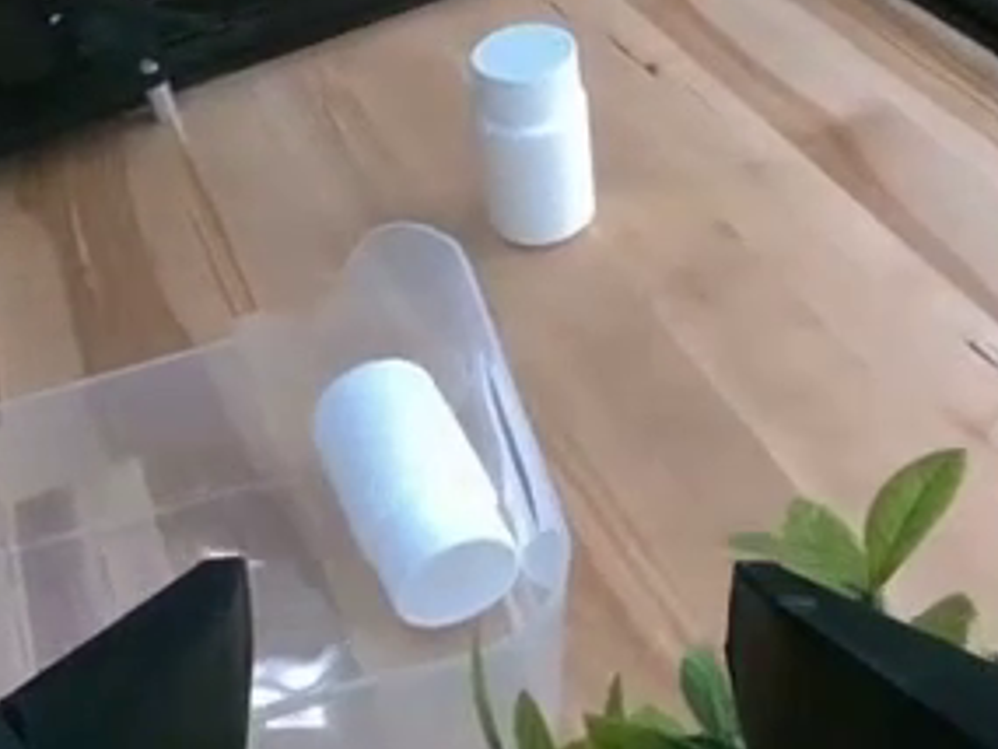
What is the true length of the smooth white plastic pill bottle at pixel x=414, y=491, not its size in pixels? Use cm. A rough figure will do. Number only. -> 8
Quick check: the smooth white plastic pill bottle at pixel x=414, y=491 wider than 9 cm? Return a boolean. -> false
